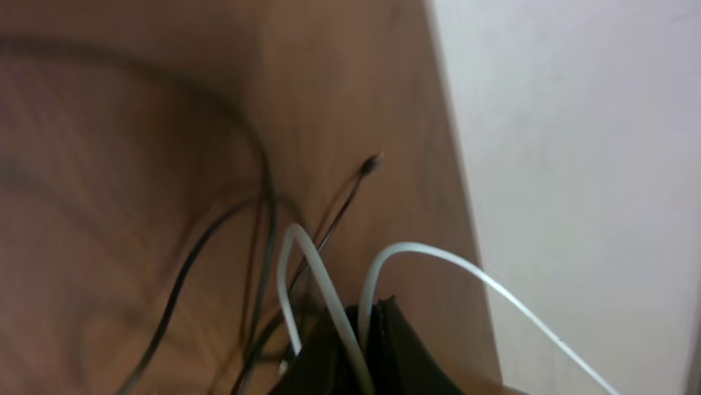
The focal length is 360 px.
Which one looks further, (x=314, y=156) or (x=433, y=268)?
(x=433, y=268)

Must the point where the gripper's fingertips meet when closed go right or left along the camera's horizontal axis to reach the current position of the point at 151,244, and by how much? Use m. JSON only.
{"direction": "left", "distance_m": 0.152}

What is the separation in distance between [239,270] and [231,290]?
0.018 meters

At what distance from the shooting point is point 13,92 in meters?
0.204

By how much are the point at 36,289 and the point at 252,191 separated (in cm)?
16.5

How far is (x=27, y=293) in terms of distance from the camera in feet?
0.707

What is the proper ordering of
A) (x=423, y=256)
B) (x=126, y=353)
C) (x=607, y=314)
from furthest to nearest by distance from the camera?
1. (x=607, y=314)
2. (x=423, y=256)
3. (x=126, y=353)

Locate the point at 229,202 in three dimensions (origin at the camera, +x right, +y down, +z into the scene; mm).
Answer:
(-110, 4, 313)

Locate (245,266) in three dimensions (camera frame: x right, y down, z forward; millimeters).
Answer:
(-101, 63, 331)

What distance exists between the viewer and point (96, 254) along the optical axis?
0.790 feet

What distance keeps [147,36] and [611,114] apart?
563mm

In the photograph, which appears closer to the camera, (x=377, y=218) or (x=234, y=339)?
(x=234, y=339)

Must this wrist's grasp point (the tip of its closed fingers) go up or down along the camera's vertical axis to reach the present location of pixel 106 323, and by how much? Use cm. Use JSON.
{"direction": "down", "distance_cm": 5.4}

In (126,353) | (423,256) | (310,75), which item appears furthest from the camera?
(423,256)

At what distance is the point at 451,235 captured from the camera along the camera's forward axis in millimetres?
662

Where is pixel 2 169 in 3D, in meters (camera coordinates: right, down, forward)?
(-0.202, -0.017, 0.203)

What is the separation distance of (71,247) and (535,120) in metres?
0.591

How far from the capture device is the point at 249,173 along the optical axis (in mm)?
327

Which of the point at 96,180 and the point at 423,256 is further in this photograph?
the point at 423,256

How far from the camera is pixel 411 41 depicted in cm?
51.5

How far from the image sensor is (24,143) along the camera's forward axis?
20.9cm

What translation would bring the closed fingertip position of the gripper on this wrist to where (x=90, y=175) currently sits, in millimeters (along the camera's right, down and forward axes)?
(-175, -49, 140)

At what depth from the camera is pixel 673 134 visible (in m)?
0.467

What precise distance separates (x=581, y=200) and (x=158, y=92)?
616 mm

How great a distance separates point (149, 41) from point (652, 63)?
0.555 metres

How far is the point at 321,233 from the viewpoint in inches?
15.88

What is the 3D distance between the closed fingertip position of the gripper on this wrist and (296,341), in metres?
0.320
